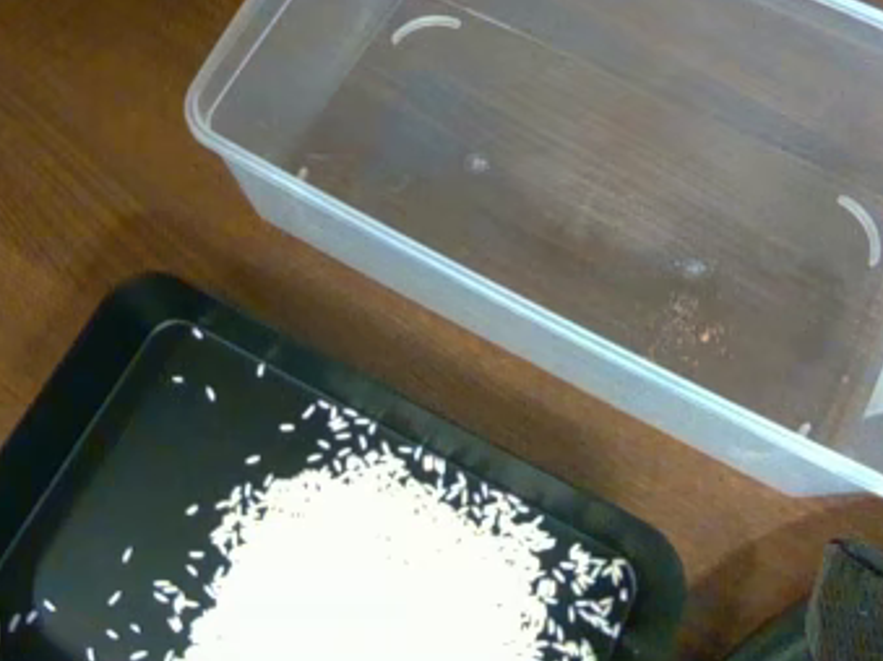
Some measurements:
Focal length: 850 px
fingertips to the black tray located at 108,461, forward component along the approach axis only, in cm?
About 24.1 cm
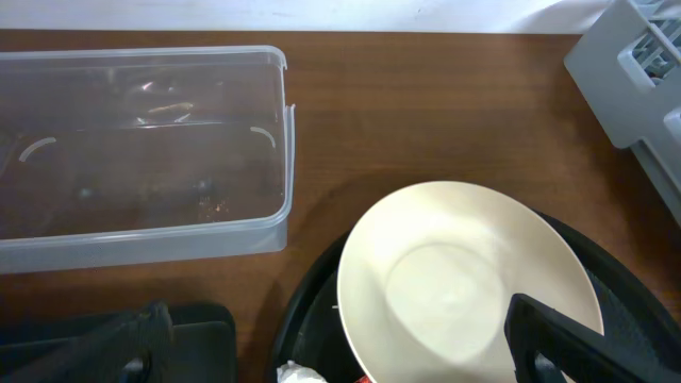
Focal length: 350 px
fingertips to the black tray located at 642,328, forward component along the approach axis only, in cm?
About 15.7 cm
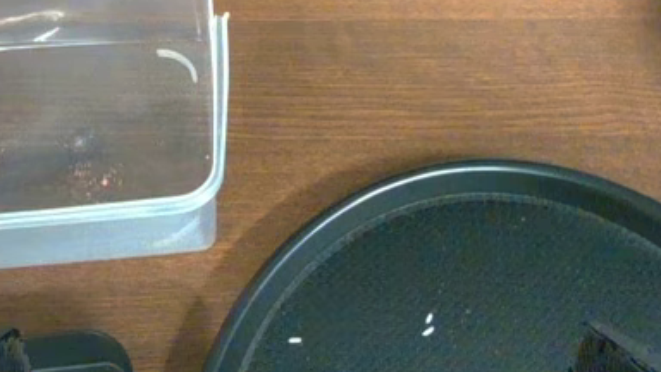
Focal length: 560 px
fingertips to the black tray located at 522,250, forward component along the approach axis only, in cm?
About 21.4 cm
